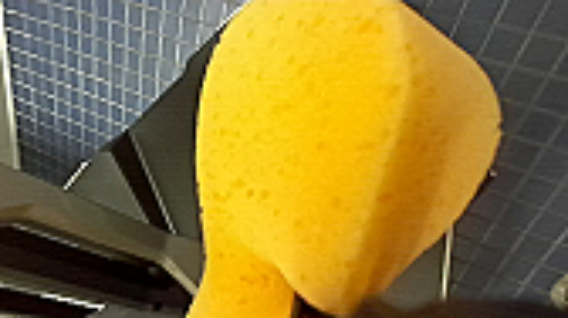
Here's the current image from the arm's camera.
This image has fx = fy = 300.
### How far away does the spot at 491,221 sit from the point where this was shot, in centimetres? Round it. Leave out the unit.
56

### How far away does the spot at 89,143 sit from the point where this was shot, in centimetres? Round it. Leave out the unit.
89

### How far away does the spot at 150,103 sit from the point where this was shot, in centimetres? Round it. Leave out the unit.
76

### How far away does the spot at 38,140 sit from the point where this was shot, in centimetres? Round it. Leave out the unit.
97

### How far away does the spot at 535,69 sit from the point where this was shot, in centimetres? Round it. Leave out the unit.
47

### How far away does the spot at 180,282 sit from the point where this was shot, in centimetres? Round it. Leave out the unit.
30

